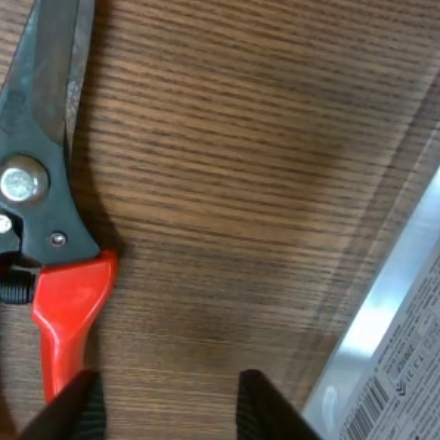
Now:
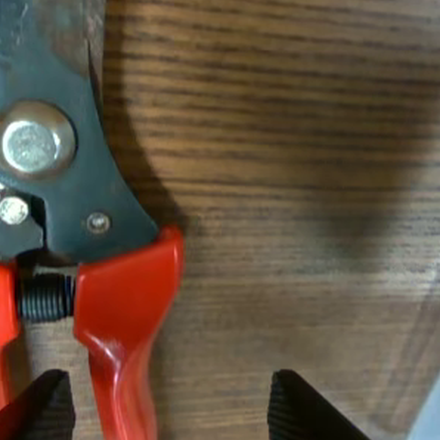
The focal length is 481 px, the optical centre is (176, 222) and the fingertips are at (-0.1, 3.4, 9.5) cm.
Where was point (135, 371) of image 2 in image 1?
[72, 349]
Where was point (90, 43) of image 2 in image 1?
[66, 124]
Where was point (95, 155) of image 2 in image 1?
[60, 195]
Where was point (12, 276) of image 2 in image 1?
out of view
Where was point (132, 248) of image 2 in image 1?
[79, 260]
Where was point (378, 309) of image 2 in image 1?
[268, 334]
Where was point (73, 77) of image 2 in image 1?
[52, 144]
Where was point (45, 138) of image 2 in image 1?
[28, 180]
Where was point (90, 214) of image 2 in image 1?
[53, 233]
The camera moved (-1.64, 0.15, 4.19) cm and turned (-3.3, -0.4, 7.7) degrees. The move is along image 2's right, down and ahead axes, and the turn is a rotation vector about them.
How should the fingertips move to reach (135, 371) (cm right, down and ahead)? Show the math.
Same point in image 1: (72, 349)
Lens distortion: small
Without the rotation = (72, 349) rotated by (3.3, 0.4, -7.7) degrees = (93, 332)
Disparity in x = 93 − 135 = -42 px
Pixels from centre = 93 − 176 = -83 px
Depth = (focal length × move right − pixels from centre × move ahead) / disparity = (481 × (-1.64) − (-83) × 4.19) / (-42) = (-788.84 − (-347.77)) / (-42) = -441.07 / (-42) = 10.5 cm
Right of the camera = (x − centre x) × depth / focal length = (135 − 176) × 10.5 / 481 = -0.9 cm
Down from the camera = (y − centre y) × depth / focal length = (371 − 222) × 10.5 / 481 = 3.3 cm
Offset = (right, down, depth) − fingertips = (-0.9, 3.3, 10.5) − (-0.1, 3.4, 9.5) = (-0.8, -0.1, 1.0) cm
Between the fingers? maybe
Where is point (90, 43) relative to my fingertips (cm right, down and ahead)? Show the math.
Same point in image 1: (66, 124)
Lens distortion: small
Without the rotation = (66, 124) rotated by (3.3, 0.4, -7.7) degrees = (54, 111)
Disparity in y = 111 − 43 = 68 px
Pixels from centre = 111 − 222 = -111 px
Depth = (focal length × move down − pixels from centre × move ahead) / disparity = (481 × 0.15 − (-111) × 4.19) / 68 = (72.15 − (-465.09)) / 68 = 537.24 / 68 = 7.9 cm
Right of the camera = (x − centre x) × depth / focal length = (90 − 176) × 7.9 / 481 = -1.4 cm
Down from the camera = (y − centre y) × depth / focal length = (43 − 222) × 7.9 / 481 = -2.9 cm
Offset = (right, down, depth) − fingertips = (-1.4, -2.9, 7.9) − (-0.1, 3.4, 9.5) = (-1.3, -6.3, -1.6) cm
Between the fingers? no
